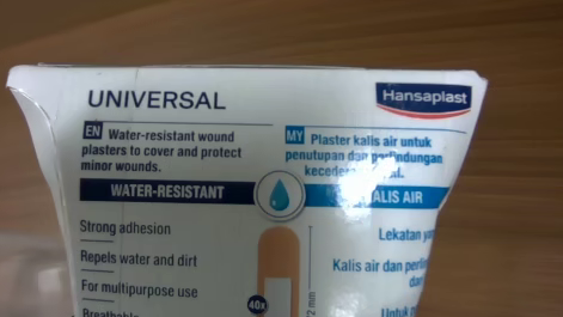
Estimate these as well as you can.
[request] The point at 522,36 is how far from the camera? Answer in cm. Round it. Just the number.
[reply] 32
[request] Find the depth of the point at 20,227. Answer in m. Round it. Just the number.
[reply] 0.44
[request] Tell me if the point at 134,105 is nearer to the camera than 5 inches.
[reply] Yes.
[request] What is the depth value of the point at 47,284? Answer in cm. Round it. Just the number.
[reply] 40
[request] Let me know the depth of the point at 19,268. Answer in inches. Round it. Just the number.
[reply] 17
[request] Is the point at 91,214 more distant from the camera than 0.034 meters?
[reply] Yes.
